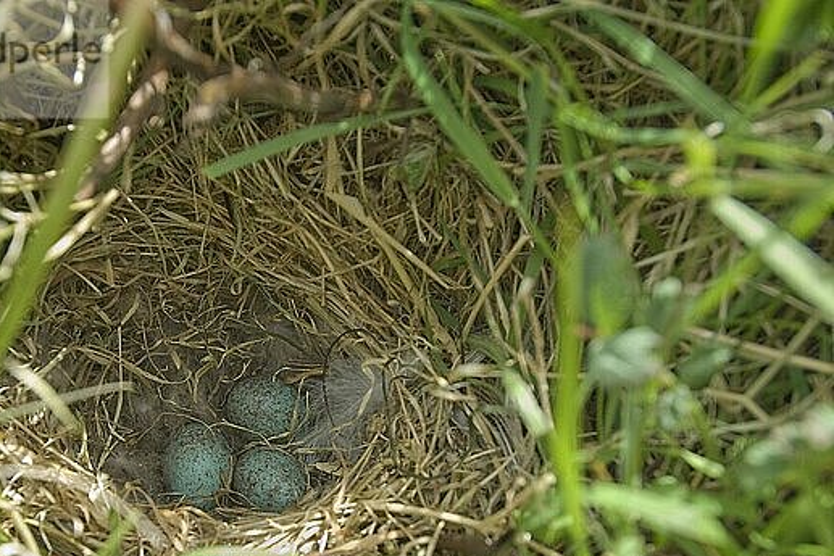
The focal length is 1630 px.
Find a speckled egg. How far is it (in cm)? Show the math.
Location: (197, 463)
Endpoints: (194, 505), (199, 421)
Apparent size = sqrt((199 - 194)^2 + (505 - 421)^2) = 84 px
Actual size: about 2.1 cm
Depth = focal length * actual size / apparent size = 1630 * 2.1 / 84 = 40.8 cm
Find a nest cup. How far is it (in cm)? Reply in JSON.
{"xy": [291, 324], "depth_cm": 42.2}
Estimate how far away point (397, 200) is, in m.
0.38
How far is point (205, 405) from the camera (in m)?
0.42
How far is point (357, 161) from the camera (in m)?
0.37
